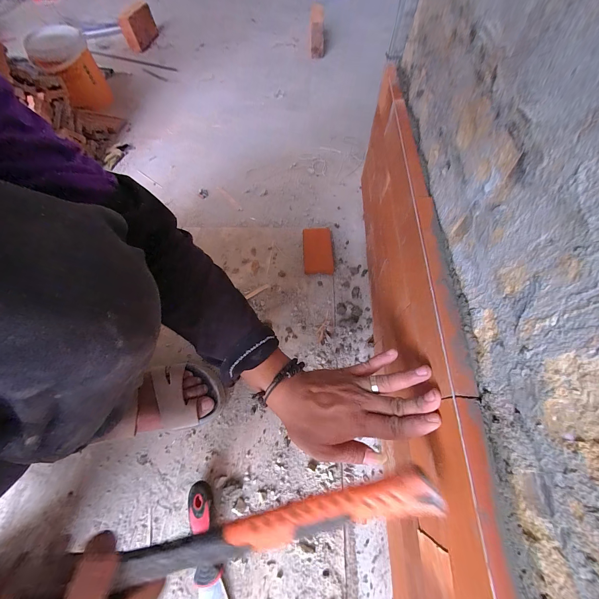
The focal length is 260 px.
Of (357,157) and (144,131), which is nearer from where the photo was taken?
(357,157)

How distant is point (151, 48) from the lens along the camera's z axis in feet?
3.451

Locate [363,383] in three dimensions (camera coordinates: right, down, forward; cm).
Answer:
(7.0, 9.2, 28.3)

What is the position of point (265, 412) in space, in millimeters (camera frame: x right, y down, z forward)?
(-57, 188, 431)

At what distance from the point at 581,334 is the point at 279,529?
23.4 cm

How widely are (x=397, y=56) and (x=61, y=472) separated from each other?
2.956ft

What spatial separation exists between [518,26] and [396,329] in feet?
0.993

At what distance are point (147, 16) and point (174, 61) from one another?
0.758 feet

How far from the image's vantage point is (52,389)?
115 mm

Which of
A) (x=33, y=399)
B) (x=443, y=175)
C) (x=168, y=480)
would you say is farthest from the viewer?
(x=168, y=480)

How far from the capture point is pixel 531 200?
0.580ft

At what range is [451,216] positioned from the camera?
0.280m

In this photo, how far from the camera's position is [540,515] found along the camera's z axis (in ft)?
0.516

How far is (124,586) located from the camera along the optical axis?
190mm

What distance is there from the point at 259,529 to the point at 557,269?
0.883 feet

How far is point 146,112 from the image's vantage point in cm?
88.2

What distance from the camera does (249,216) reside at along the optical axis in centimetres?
64.0

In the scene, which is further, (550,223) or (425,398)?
(425,398)

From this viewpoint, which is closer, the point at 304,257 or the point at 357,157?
the point at 304,257

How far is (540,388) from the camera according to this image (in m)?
0.162

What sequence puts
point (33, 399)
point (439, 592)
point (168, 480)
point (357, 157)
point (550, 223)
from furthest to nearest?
point (357, 157), point (168, 480), point (439, 592), point (550, 223), point (33, 399)

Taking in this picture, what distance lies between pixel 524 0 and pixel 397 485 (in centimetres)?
38.5

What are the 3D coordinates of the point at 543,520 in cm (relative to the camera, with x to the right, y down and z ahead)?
(14.7, 13.3, 15.6)
